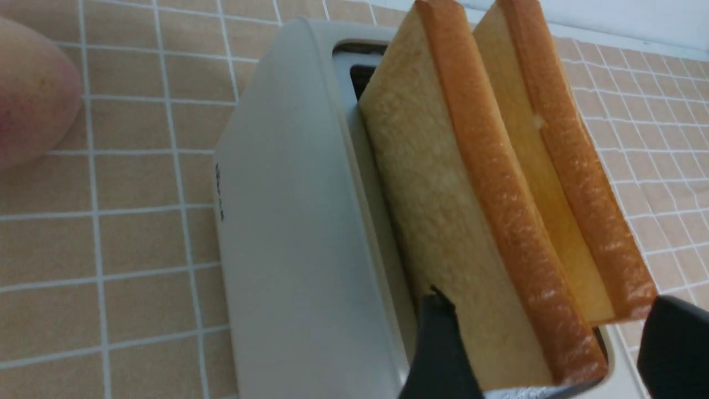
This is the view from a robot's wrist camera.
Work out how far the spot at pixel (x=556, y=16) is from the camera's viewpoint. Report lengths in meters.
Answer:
0.591
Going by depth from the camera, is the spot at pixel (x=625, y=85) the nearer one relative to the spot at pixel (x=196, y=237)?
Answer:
No.
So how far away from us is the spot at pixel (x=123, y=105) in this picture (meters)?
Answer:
0.322
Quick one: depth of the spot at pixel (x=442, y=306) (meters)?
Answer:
0.107
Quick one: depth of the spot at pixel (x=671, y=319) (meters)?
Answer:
0.105
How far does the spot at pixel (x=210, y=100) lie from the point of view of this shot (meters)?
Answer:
0.356
